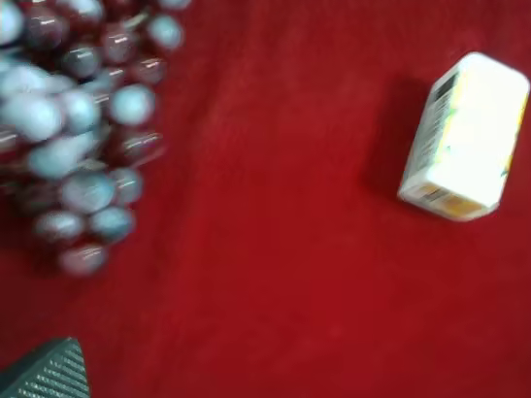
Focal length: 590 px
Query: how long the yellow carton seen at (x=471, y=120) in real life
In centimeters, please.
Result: 8.8 centimeters
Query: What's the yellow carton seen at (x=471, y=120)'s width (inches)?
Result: 2.2 inches
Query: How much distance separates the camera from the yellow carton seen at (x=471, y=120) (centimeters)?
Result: 31.3 centimeters
